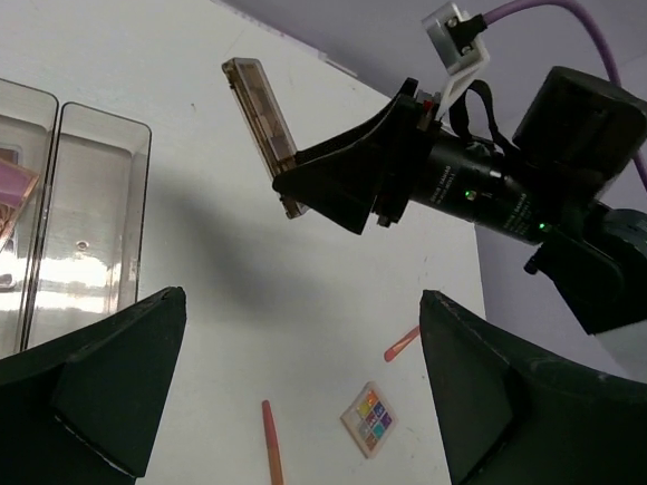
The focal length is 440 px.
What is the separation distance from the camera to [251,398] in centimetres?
48.4

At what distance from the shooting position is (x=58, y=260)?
1.302 ft

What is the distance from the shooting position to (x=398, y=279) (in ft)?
2.259

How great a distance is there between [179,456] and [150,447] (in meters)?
0.352

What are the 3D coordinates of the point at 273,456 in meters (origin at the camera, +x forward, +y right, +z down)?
(0.480, -0.055, 0.238)

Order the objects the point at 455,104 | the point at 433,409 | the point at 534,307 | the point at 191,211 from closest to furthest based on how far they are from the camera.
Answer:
the point at 455,104 < the point at 191,211 < the point at 433,409 < the point at 534,307

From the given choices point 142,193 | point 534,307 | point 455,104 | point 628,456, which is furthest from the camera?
point 534,307

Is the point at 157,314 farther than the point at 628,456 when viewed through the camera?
Yes

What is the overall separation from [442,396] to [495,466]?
0.116 feet

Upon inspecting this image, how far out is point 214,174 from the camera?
52.6cm

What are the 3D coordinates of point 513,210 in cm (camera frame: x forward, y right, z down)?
(31.7, 13.7, -2.3)

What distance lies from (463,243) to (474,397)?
2.517 feet

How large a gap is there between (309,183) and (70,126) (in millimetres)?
253

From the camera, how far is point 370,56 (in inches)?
28.85

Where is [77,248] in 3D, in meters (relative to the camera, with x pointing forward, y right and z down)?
(0.410, -0.234, 0.005)

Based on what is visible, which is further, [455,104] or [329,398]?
[329,398]

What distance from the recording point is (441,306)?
125mm

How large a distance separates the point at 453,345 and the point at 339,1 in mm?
634

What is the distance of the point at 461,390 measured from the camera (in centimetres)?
10.5

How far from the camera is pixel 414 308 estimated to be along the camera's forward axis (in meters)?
0.696

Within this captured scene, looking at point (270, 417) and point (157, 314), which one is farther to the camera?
point (270, 417)

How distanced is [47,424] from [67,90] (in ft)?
1.515

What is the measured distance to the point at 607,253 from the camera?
0.282 meters
